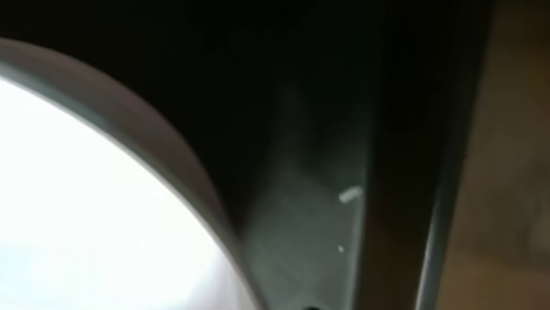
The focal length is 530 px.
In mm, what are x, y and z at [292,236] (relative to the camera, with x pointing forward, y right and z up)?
(125, 4, -19)

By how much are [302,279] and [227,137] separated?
4.1cm

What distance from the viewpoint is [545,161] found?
0.12 m

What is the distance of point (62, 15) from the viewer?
104 millimetres

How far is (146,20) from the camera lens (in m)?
0.10

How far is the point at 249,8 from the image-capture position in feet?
0.34

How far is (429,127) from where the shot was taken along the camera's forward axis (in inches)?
4.60

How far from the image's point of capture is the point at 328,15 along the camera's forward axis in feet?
0.35

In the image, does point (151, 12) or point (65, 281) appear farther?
point (65, 281)

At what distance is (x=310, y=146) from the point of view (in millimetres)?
117

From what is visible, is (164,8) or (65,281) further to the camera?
(65,281)

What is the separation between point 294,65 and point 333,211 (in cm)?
3.6

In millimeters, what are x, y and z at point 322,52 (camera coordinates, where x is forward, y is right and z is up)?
(109, 10, 21)

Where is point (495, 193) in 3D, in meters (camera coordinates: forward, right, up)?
(0.125, 0.052, -0.009)

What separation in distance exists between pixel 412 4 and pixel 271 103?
0.114 feet

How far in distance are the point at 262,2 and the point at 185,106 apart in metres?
0.03

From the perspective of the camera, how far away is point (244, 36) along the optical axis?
0.352ft

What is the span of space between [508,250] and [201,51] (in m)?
0.09

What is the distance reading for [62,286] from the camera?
0.416 ft

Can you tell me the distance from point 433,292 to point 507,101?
51mm

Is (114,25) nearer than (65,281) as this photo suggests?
Yes
